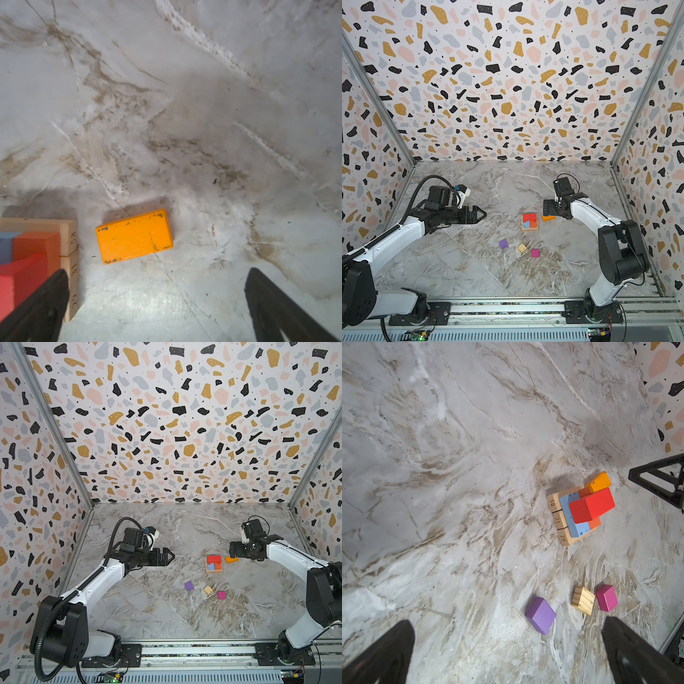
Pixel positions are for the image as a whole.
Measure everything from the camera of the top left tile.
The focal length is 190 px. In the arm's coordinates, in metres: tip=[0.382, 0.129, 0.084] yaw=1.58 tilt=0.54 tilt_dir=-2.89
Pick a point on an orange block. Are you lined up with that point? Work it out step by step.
Orange block: pixel (133, 235)
Going straight down, the gripper lands at: (165, 243)
Error right in the picture ≈ -0.025 m
Error up in the picture ≈ 0.004 m
Picture right, in the arm's axes = (cos(yaw), sin(yaw)) = (cos(1.58), sin(1.58)) = (-0.009, 1.000)
Picture up, in the arm's axes = (-sin(yaw), cos(yaw)) = (-1.000, -0.009)
Move = error right · picture right + error up · picture up = -0.025 · (-0.009, 1.000) + 0.004 · (-1.000, -0.009) = (-0.004, -0.025) m
Goal = tip + move = (0.382, 0.129) + (-0.004, -0.025) = (0.378, 0.104) m
Length of the move = √((-0.004)² + (-0.025)²) = 0.025 m
Lined up (within 0.02 m)? 0.025 ≥ 0.02, so no
